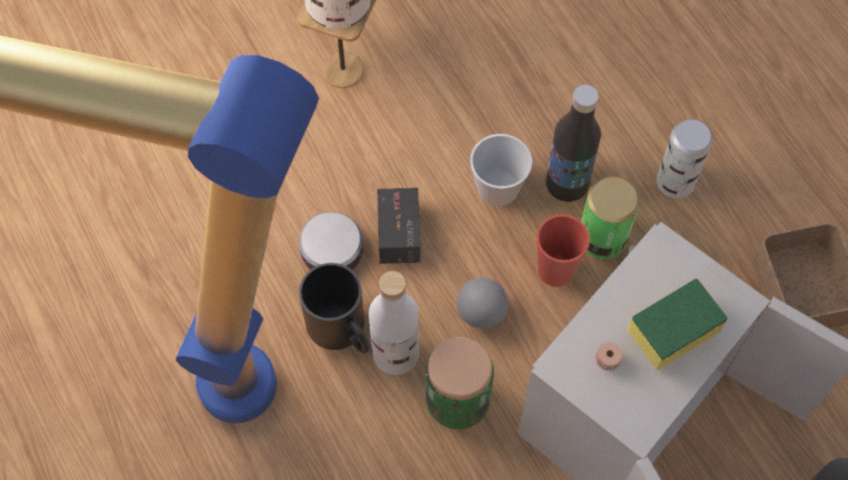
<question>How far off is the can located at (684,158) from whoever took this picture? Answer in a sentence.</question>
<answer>From the viewpoint of this photo, the can located at (684,158) is 1.73 metres away.</answer>
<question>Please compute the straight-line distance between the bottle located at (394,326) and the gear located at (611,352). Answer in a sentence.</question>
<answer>The direct distance between the bottle located at (394,326) and the gear located at (611,352) works out to 0.27 metres.</answer>
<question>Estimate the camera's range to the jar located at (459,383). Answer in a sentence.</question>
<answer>By my estimate, the jar located at (459,383) is 1.58 metres from the camera.</answer>
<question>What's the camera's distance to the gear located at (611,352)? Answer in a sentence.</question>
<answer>Relative to the camera, the gear located at (611,352) sits at a depth of 1.47 metres.</answer>
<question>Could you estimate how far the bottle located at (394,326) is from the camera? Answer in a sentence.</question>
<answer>From where the picture was taken, the bottle located at (394,326) is about 1.58 metres away.</answer>
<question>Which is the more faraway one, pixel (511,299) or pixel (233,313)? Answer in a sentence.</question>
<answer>Out of pixel (511,299) and pixel (233,313), the one further from the camera is pixel (511,299).</answer>
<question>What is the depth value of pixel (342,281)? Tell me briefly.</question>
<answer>The z-distance from the camera to pixel (342,281) is 1.72 metres.</answer>
